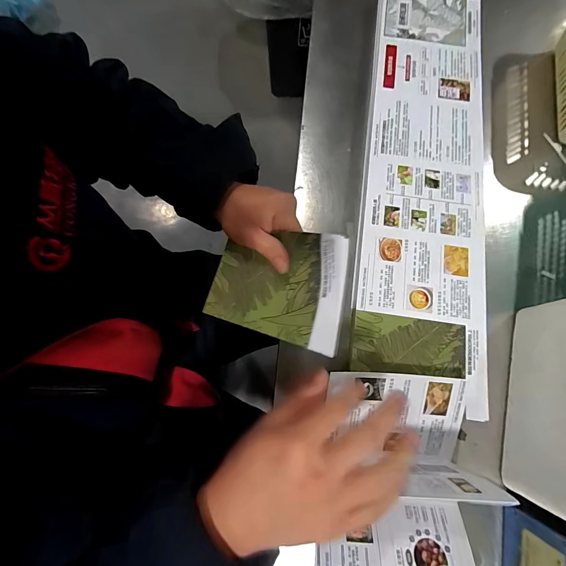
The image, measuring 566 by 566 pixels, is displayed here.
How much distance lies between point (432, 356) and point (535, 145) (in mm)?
419

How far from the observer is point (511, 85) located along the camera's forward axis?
1.864ft

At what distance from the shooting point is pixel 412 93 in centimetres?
51.6

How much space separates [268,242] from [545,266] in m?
0.423

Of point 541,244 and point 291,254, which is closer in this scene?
point 291,254

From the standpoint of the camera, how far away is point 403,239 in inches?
17.34

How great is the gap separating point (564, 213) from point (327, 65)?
45.7cm

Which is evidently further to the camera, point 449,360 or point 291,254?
point 449,360

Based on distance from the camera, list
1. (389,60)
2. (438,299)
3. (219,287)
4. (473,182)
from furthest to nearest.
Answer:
1. (389,60)
2. (473,182)
3. (438,299)
4. (219,287)

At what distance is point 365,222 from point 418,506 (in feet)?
1.170

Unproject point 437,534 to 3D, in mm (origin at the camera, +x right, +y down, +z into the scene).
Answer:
(171, 278, 354)

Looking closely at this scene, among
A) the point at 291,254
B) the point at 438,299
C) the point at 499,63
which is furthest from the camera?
the point at 499,63

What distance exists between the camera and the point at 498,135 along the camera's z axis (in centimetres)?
53.5

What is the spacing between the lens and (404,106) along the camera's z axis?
0.507 metres

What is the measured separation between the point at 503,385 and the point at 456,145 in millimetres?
352

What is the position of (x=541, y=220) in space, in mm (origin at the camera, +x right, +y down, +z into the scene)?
(398, -96, 492)

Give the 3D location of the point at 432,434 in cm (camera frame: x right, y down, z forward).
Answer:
(18.2, 18.4, 38.8)

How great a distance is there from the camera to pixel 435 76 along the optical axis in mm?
525

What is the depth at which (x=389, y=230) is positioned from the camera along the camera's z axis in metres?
0.445

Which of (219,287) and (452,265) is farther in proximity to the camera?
(452,265)

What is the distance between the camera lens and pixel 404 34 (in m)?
0.548

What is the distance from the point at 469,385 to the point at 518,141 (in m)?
0.418

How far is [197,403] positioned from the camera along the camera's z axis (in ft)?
1.506
